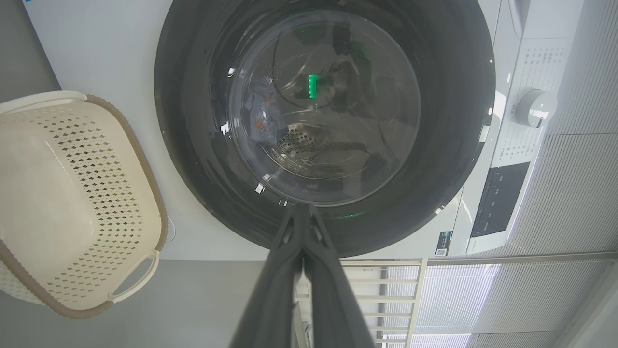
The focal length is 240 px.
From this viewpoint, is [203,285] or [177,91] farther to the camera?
[203,285]

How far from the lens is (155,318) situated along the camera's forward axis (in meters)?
0.606

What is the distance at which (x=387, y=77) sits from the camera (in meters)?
0.341

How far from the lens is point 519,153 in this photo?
389 millimetres

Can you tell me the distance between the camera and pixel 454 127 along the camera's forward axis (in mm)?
334

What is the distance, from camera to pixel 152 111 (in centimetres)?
38.9

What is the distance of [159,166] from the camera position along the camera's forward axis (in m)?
0.437

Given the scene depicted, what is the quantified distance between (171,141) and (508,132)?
53.7 cm

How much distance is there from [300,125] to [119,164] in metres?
0.339

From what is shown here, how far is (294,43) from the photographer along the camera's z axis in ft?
1.116

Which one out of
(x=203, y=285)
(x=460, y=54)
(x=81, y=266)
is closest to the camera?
(x=460, y=54)

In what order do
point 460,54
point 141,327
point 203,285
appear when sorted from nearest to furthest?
1. point 460,54
2. point 141,327
3. point 203,285

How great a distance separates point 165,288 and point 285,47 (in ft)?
2.263

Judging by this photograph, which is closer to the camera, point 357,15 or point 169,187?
point 357,15

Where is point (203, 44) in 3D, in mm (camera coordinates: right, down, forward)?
(-144, -191, 311)

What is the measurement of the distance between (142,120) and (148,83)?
6.6 centimetres

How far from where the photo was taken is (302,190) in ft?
1.430

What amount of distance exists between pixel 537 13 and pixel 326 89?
299mm

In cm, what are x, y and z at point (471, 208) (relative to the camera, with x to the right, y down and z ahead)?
(30.0, 4.1, 43.3)

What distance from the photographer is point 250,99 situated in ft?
1.277

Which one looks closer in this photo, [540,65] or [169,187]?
[540,65]

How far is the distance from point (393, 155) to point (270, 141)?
0.210 m

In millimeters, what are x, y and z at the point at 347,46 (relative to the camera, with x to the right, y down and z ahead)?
(54, -201, 334)
